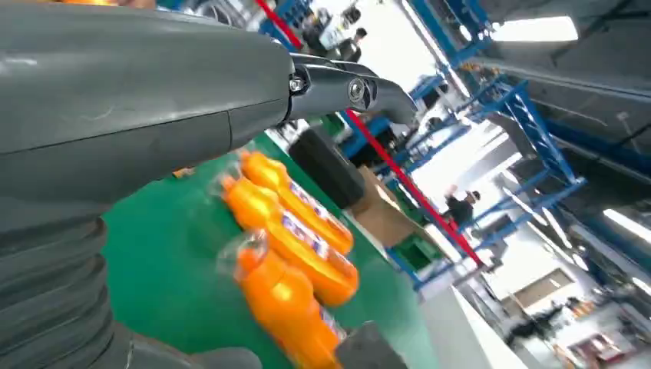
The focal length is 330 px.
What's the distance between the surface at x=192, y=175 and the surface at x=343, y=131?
Around 190 cm.
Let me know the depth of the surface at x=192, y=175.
Maybe 48 cm.
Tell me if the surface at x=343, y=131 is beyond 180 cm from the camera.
yes
